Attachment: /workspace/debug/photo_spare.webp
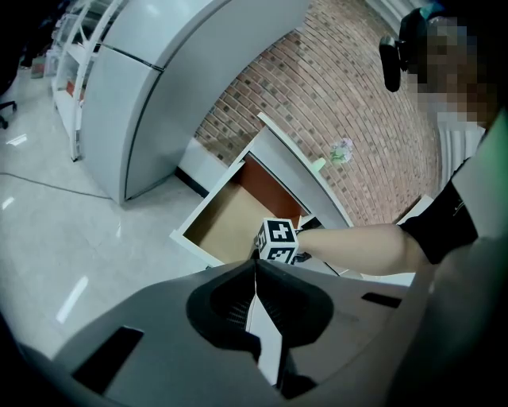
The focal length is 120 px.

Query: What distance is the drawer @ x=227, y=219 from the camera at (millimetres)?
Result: 376 mm.
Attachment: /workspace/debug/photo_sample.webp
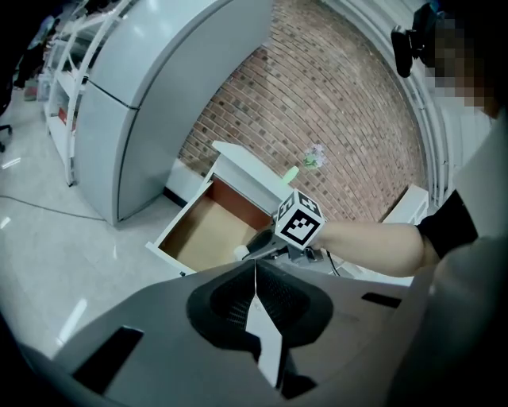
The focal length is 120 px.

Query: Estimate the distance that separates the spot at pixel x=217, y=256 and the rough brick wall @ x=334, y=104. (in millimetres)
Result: 1290 mm.
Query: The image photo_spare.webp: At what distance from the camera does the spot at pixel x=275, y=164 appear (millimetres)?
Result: 335 mm.
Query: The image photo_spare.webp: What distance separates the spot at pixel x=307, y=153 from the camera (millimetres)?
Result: 832 mm.
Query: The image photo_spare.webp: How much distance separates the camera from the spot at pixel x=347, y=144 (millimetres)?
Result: 573 mm.
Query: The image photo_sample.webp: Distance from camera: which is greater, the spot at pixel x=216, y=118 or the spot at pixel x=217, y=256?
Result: The spot at pixel x=216, y=118.
